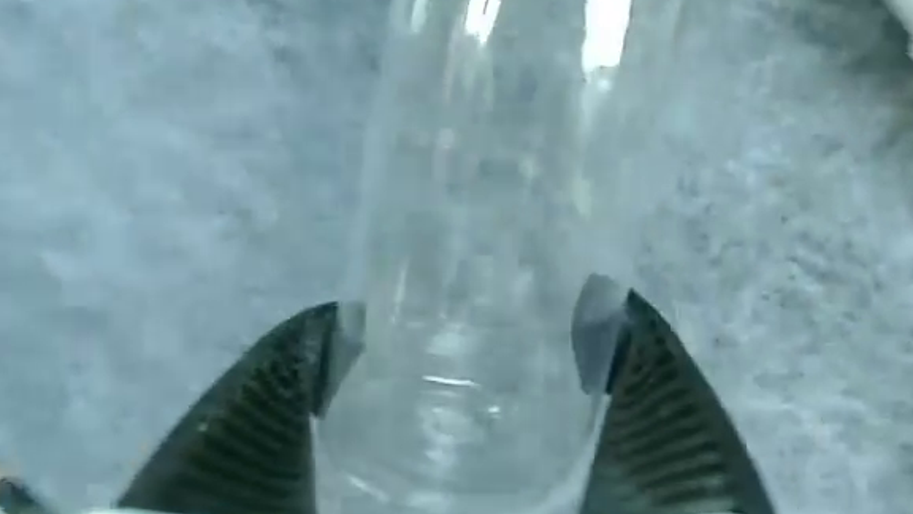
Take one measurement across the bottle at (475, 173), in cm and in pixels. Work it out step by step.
True span ≈ 5.1 cm
Endpoints: (367, 152), (623, 203)
Span in pixels = √((623 - 367)² + (203 - 152)²) = 261 px
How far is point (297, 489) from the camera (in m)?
0.082
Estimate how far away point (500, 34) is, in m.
0.123
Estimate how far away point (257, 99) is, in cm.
14.4
